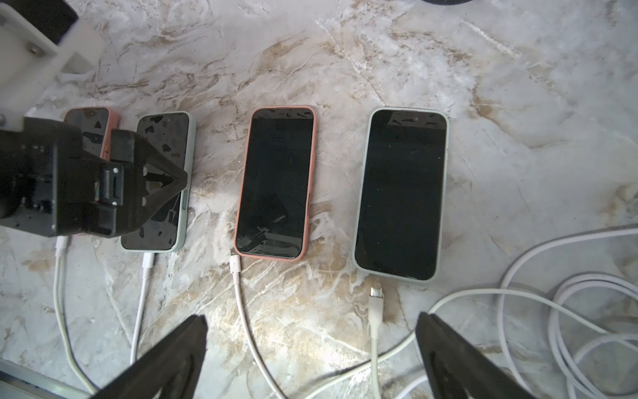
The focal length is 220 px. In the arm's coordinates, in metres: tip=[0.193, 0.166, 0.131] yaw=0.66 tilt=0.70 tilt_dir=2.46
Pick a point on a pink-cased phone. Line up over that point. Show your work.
Pink-cased phone: pixel (304, 243)
Going straight down, the gripper lands at: (339, 285)
Error right in the picture ≈ -0.032 m
Error up in the picture ≈ 0.036 m
Picture right, in the arm's axes = (cos(yaw), sin(yaw)) = (cos(0.66), sin(0.66)) = (0.790, 0.613)
Picture up, in the arm's axes = (-sin(yaw), cos(yaw)) = (-0.613, 0.790)
Move = error right × picture right + error up × picture up = -0.032 × (0.790, 0.613) + 0.036 × (-0.613, 0.790) = (-0.047, 0.009) m
Goal = tip + move = (0.193, 0.166) + (-0.047, 0.009) = (0.146, 0.175) m
Length of the move = √((-0.047)² + 0.009²) = 0.048 m
Already lined up (within 0.02 m)? 0.048 ≥ 0.02, so no
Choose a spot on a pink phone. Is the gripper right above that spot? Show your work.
Pink phone: pixel (96, 119)
Going straight down, the gripper lands at: (339, 285)
Error right in the picture ≈ -0.295 m
Error up in the picture ≈ 0.176 m
Picture right, in the arm's axes = (cos(yaw), sin(yaw)) = (cos(0.66), sin(0.66)) = (0.790, 0.613)
Picture up, in the arm's axes = (-sin(yaw), cos(yaw)) = (-0.613, 0.790)
Move = error right × picture right + error up × picture up = -0.295 × (0.790, 0.613) + 0.176 × (-0.613, 0.790) = (-0.341, -0.042) m
Goal = tip + move = (0.193, 0.166) + (-0.341, -0.042) = (-0.148, 0.124) m
Length of the move = √((-0.341)² + (-0.042)²) = 0.344 m
Lined up (within 0.02 m)? 0.344 ≥ 0.02, so no
